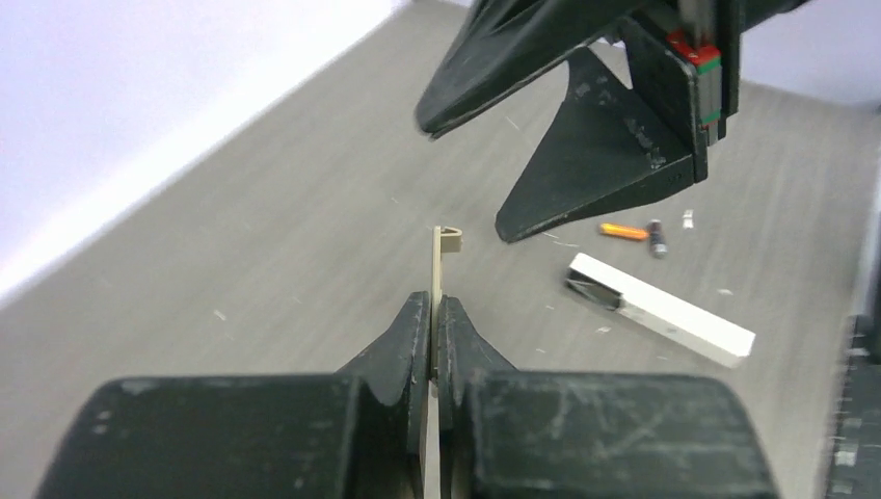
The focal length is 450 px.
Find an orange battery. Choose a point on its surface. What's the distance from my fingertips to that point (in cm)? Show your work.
Where the fingertips would meet: pixel (430, 306), depth ≈ 14.9 cm
Orange battery: pixel (610, 229), depth ≈ 45.6 cm
Ahead = object depth − fingertip depth = 45.6 − 14.9 = 30.7 cm
Right of the fingertips ≈ 17.6 cm
Down from the fingertips ≈ -4.0 cm
Total distance = √(ahead² + right² + down²) = √(30.7² + 17.6² + (-4.0)²) = 35.6 cm
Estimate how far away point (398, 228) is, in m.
0.49
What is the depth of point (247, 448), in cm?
3.1
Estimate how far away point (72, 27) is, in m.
0.44
